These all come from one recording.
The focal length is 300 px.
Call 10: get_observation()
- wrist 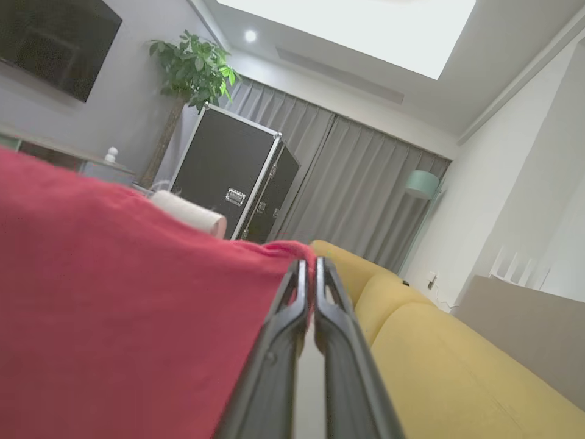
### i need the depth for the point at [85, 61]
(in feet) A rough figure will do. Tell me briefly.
Roughly 8ft.

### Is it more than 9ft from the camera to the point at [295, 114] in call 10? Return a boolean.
true

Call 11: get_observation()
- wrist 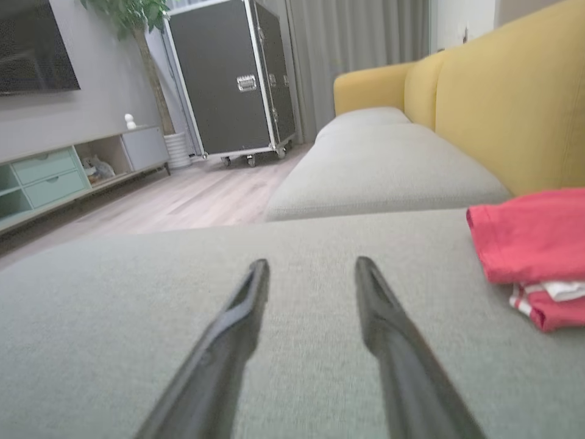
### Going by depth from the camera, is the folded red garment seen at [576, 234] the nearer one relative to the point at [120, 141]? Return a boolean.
true

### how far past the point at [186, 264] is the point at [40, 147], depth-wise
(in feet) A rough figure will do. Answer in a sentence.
My estimate is 6ft.

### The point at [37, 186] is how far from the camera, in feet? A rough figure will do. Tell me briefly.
6ft or so.

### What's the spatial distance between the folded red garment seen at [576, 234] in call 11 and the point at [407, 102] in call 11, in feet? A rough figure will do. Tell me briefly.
Approximately 8ft.

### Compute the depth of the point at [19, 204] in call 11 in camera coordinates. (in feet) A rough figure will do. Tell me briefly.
Somewhere near 6ft.

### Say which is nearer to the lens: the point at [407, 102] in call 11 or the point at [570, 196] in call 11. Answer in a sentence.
The closer one is the point at [570, 196] in call 11.

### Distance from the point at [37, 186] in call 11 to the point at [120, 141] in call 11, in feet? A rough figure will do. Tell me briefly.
Around 3ft, point to point.

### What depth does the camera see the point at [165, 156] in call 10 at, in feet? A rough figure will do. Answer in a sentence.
The point at [165, 156] in call 10 sits about 11ft away.

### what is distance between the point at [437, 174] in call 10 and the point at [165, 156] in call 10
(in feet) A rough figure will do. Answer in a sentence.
I get 10ft.

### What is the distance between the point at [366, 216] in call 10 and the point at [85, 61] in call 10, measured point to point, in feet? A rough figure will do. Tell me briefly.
Close to 9ft.

